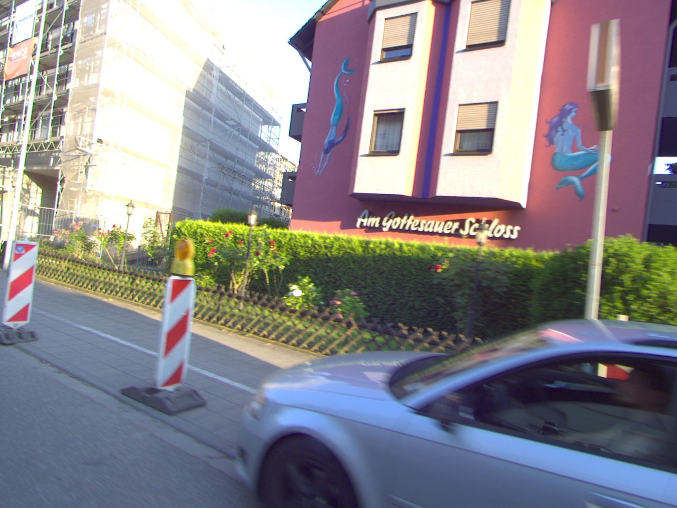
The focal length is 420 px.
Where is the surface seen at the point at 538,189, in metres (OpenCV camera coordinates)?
(5.52, -1.71, 11.31)

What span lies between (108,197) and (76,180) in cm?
166

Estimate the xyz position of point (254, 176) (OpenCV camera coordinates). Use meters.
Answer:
(-5.85, -5.18, 29.53)

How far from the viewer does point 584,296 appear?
5641 millimetres

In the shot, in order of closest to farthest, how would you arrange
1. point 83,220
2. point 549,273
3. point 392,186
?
1. point 549,273
2. point 392,186
3. point 83,220

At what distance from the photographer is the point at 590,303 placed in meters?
5.30

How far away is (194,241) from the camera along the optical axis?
43.7 feet

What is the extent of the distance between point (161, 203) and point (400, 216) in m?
13.1

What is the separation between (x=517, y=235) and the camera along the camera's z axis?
11421mm

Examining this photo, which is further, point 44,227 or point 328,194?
point 44,227

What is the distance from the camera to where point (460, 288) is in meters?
7.47

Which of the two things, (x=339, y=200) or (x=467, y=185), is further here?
(x=339, y=200)

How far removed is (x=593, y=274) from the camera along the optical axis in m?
5.32

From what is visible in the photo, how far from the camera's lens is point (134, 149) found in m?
18.9

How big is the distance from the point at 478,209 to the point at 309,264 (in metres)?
5.29

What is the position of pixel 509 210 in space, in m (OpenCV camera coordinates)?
(4.85, -1.18, 11.67)

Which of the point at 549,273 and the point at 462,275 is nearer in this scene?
the point at 549,273

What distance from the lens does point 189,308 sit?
4177 millimetres

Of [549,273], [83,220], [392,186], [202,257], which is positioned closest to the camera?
[549,273]

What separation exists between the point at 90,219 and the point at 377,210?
12.3m

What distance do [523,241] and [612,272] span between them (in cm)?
612

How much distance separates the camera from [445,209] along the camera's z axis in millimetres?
12689

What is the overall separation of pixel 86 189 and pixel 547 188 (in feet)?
55.2
